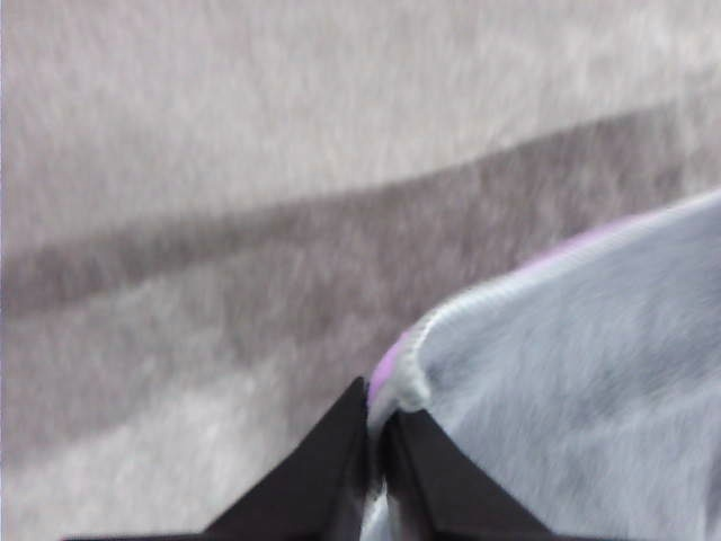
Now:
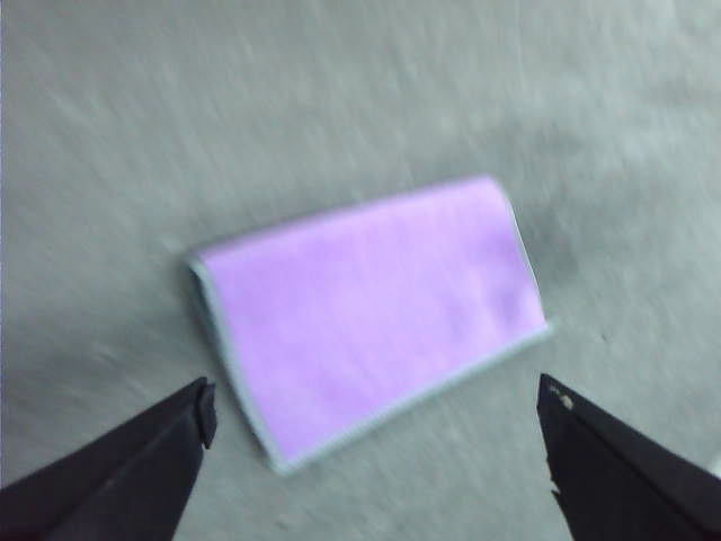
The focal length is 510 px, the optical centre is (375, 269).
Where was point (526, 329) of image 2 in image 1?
out of view
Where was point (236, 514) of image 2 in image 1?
out of view
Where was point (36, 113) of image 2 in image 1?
[88, 409]
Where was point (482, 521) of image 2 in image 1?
out of view
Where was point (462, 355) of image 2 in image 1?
out of view
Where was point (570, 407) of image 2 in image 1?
on the gripper
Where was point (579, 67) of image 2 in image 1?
out of view
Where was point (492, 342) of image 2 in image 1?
out of view
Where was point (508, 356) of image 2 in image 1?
out of view
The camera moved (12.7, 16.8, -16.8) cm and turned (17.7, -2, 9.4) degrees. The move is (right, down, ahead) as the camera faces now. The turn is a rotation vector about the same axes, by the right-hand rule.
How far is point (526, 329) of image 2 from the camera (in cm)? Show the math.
Match in image 1: out of view, so can't triangulate
Depth by eye ~ 37.1 cm
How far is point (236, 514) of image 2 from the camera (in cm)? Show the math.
Match in image 1: out of view, so can't triangulate
Depth by eye ~ 25.8 cm
